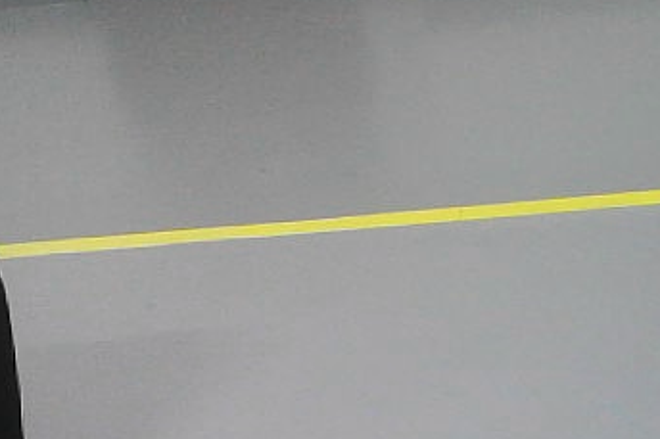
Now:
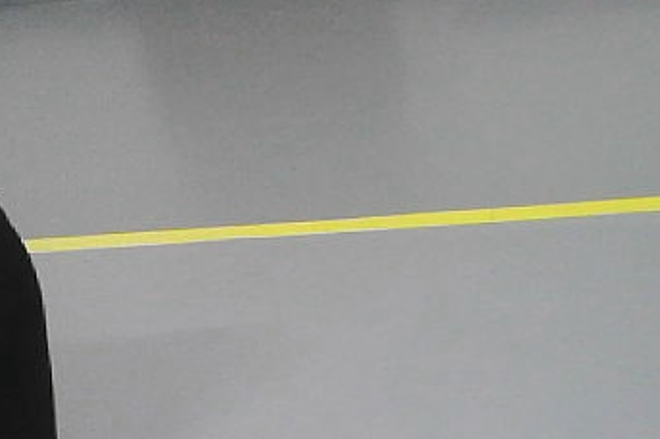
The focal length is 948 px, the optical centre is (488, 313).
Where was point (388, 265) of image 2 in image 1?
[358, 265]
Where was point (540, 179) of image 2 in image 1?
[508, 177]
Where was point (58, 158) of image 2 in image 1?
[24, 163]
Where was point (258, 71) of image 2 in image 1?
[225, 74]
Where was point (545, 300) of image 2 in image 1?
[514, 296]
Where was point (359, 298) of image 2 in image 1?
[329, 297]
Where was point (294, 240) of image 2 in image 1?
[263, 242]
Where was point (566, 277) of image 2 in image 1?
[535, 273]
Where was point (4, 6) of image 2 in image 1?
out of view
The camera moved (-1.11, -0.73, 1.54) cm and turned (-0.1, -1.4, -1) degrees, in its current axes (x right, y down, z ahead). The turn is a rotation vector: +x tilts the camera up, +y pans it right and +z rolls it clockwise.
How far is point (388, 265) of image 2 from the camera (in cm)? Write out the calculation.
Same point in image 1: (358, 265)
Lens distortion: small
Without the rotation = (358, 265) rotated by (0.1, 1.4, 1) degrees = (382, 261)
Parallax in x = 382 - 388 = -6 px, too small to triangulate
Depth by eye ≈ 178.0 cm
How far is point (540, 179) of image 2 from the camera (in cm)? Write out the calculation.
Same point in image 1: (508, 177)
Lens distortion: small
Without the rotation = (508, 177) rotated by (0.1, 1.4, 1) degrees = (534, 176)
Parallax in x = 534 - 540 = -6 px, too small to triangulate
Depth by eye ≈ 200.2 cm
